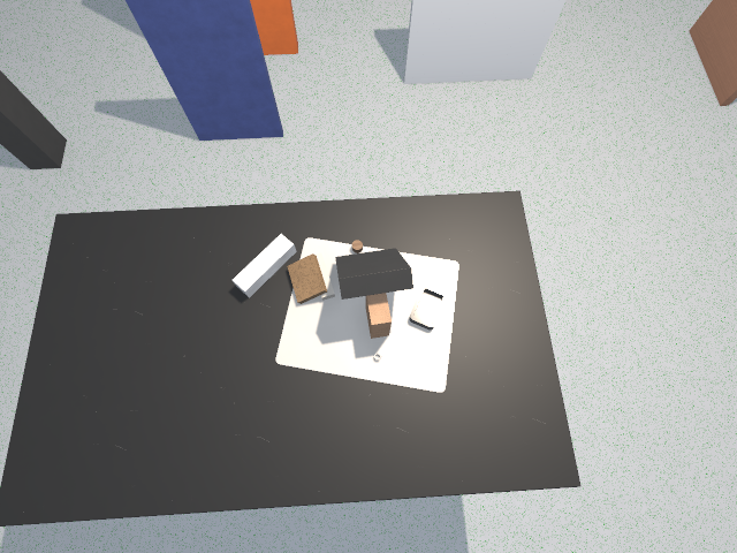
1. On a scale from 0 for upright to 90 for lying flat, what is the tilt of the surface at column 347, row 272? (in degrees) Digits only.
38
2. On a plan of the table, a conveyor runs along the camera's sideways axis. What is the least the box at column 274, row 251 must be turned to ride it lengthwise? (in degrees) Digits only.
49
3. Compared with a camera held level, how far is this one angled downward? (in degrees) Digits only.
69
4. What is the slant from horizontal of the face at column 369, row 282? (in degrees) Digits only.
37
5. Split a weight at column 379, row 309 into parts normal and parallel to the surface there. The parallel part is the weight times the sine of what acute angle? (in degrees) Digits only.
0
